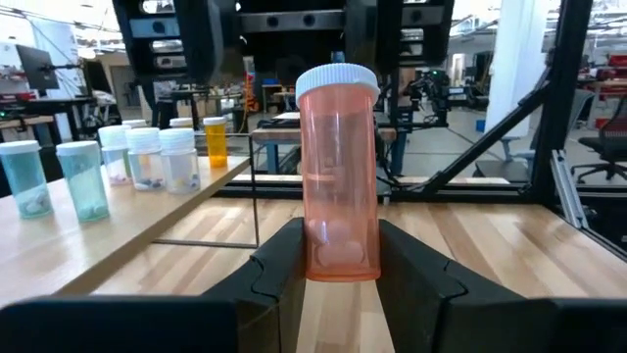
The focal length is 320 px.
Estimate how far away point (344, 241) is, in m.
0.092
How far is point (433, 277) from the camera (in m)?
0.066
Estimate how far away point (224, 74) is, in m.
0.149
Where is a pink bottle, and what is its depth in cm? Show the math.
Pixel: (336, 87)
Endpoints: (337, 64), (338, 280)
Size in pixels = √((338 - 337)² + (280 - 64)²) = 216 px
Real size ≈ 6.5 cm
Distance = focal length × real size / size in pixels = 320 × 6.5 / 216 = 9.6 cm
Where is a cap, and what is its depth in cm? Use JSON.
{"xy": [79, 147], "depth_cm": 24.4}
